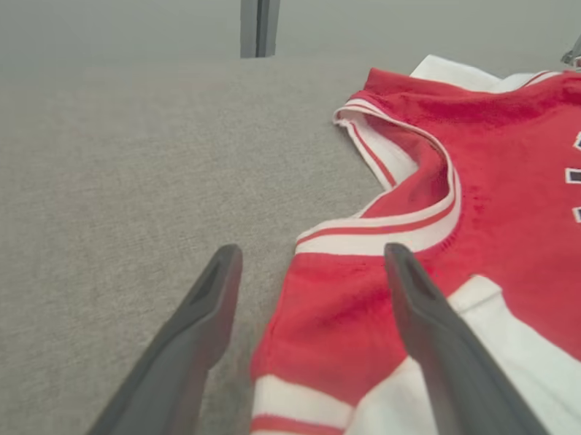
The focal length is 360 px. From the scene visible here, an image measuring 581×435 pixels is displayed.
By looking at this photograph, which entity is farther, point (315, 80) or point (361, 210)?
point (315, 80)

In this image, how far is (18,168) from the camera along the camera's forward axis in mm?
191

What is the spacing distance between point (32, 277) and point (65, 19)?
0.49 metres

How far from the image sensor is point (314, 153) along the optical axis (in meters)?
0.22

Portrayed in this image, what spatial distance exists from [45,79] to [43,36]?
0.30 meters

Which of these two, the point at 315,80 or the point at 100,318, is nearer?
the point at 100,318

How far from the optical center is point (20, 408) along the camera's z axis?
0.368ft

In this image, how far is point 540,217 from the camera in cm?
16.7

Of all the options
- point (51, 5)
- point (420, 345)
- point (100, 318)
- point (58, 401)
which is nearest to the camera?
point (420, 345)

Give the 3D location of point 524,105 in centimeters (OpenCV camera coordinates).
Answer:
(15.8, -7.7, 23.0)

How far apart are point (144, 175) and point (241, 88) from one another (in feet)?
0.41

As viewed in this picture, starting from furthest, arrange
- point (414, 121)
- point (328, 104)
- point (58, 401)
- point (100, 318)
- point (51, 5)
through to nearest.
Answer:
point (51, 5)
point (328, 104)
point (414, 121)
point (100, 318)
point (58, 401)

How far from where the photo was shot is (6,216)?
0.17m

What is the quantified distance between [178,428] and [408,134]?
0.20 meters

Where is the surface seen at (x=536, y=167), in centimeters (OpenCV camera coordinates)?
(14.1, -2.9, 19.4)

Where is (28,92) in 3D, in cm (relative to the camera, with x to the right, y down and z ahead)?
(-18.0, -8.6, 25.7)

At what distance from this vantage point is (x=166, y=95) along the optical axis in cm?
26.5

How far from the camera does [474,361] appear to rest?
6.4 cm

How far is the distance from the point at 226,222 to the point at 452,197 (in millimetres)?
111

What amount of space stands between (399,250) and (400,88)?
0.18 metres

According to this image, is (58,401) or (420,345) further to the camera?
(58,401)

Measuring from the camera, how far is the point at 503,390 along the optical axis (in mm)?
58

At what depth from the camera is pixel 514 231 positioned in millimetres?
165
